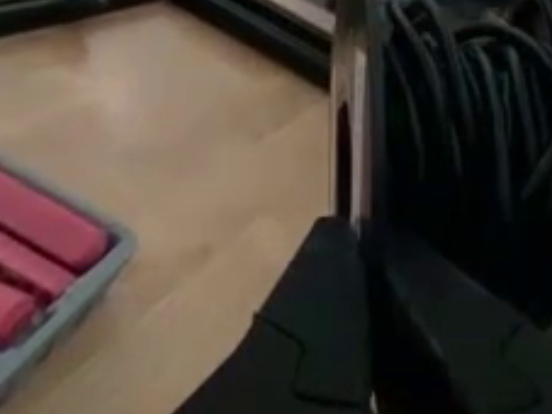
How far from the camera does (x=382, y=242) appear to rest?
0.096 metres

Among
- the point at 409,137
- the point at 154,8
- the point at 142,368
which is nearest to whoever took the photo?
the point at 409,137

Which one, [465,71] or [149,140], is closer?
[465,71]

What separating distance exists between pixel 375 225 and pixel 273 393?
4.0 cm

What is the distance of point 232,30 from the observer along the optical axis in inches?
25.83

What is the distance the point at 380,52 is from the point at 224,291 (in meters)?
0.285

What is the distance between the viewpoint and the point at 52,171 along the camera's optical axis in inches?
16.39

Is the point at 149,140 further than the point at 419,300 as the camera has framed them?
Yes

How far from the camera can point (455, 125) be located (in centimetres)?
12.2

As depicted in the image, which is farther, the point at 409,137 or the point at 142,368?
the point at 142,368

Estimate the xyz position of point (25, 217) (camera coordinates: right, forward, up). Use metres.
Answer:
(-0.107, 0.344, -0.004)

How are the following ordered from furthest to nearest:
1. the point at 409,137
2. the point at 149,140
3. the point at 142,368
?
1. the point at 149,140
2. the point at 142,368
3. the point at 409,137

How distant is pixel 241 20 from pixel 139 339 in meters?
0.373

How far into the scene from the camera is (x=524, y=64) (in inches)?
5.05

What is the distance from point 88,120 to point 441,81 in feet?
1.225

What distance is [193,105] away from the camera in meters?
0.532

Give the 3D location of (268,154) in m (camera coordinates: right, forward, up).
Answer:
(-0.004, 0.517, 0.035)

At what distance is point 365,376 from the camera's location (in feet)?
0.220

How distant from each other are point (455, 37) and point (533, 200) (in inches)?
1.21

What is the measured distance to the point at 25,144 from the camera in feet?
1.397

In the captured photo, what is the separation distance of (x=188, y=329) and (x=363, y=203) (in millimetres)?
266

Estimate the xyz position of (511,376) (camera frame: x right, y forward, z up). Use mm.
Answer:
(19, 65, -14)

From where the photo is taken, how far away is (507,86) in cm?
12.6
